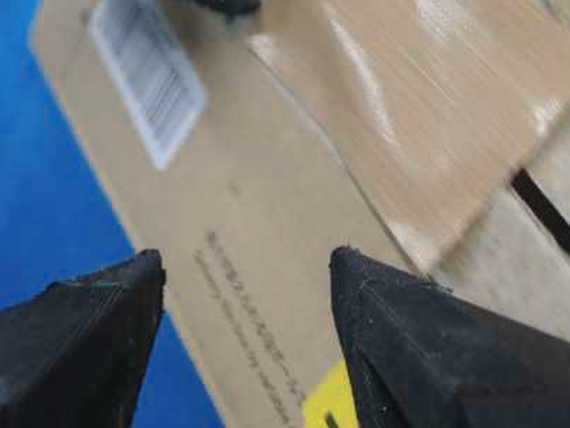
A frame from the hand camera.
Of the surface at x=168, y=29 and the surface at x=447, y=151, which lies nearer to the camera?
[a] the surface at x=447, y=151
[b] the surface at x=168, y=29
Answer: a
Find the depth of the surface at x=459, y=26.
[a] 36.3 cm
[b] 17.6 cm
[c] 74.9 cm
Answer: b
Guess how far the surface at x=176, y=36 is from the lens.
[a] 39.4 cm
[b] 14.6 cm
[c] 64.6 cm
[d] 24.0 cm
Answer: d
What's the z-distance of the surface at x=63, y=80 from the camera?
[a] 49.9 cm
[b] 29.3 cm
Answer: b
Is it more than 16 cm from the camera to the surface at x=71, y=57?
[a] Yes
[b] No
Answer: a
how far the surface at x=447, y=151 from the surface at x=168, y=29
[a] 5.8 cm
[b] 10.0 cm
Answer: b
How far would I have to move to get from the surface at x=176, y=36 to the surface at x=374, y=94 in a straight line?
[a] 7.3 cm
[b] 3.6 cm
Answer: a
